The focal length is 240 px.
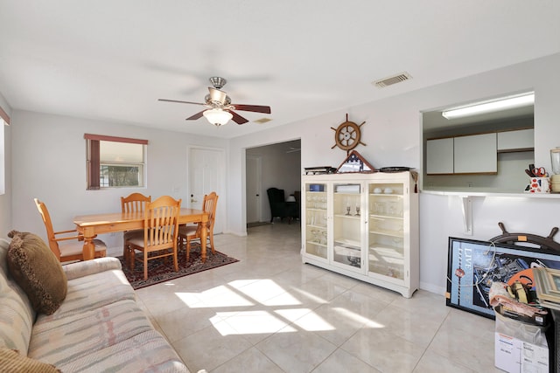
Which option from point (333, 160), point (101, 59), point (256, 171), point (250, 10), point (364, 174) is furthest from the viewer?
point (256, 171)

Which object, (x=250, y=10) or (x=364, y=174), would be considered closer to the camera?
(x=250, y=10)

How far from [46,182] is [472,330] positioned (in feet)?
17.8

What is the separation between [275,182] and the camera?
7398 mm

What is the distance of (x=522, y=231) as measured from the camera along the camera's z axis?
2162mm

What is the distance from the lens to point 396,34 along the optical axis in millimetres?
1744

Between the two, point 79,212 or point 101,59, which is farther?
point 79,212

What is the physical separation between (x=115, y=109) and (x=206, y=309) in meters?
2.99

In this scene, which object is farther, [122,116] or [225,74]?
[122,116]

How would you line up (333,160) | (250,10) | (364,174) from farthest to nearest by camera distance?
(333,160), (364,174), (250,10)

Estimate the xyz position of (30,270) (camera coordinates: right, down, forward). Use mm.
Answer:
(-1456, 490, 1416)

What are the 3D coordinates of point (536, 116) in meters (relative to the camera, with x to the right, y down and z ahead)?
(2.18, -0.60, 2.07)

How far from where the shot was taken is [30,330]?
4.01ft

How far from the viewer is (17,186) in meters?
3.37

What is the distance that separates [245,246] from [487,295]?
3.46 m

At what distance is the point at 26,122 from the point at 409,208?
5181 millimetres

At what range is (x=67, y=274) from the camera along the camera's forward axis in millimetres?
1956

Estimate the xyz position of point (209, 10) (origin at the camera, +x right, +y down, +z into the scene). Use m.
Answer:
(-0.43, -1.09, 1.49)

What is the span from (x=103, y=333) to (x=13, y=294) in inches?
20.3

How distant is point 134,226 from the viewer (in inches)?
120

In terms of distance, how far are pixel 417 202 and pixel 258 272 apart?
2157 mm

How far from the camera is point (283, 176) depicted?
7590 mm

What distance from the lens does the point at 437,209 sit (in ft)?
8.80
